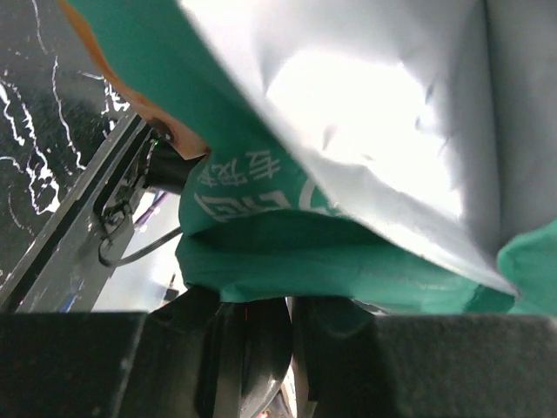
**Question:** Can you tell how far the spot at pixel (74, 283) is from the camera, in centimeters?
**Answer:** It's about 29.6 centimeters away.

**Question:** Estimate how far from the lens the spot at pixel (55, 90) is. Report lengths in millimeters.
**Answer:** Roughly 197 millimeters from the viewpoint.

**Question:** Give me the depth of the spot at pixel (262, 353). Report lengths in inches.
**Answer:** Somewhere near 4.1 inches.

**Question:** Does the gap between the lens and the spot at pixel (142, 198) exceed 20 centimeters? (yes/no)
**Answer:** yes

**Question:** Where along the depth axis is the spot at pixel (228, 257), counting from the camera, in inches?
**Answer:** The spot at pixel (228, 257) sits about 3.7 inches away.

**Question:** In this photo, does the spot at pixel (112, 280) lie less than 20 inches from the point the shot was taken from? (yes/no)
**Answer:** yes

